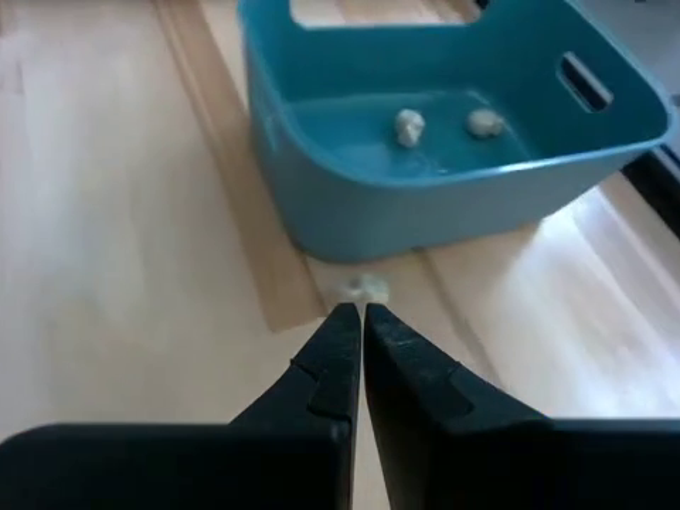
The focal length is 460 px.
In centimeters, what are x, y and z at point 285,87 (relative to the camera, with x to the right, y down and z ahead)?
(-2.5, -7.6, 20.7)

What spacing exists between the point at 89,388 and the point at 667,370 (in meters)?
0.215

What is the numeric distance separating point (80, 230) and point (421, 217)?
0.121 m

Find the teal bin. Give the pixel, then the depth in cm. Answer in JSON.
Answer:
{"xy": [444, 135], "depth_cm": 22.9}

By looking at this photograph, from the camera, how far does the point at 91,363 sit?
138mm

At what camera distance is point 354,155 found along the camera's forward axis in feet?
0.684

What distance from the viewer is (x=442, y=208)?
0.160 meters

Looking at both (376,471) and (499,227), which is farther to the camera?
(499,227)

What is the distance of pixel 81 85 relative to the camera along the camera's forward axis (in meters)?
0.196

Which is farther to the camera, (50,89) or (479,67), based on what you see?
(479,67)

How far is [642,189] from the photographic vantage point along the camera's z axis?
0.798ft

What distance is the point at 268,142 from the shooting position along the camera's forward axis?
0.529 ft

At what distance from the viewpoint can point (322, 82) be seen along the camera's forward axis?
215 mm

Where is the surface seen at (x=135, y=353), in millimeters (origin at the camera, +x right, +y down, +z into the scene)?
(-65, 31, 143)

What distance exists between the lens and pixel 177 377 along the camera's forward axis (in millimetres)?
143

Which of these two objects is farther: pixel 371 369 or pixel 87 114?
pixel 87 114

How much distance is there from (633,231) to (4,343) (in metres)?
0.265

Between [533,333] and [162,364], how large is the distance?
0.453 ft

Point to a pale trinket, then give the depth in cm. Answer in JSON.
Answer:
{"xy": [369, 289], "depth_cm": 17.6}
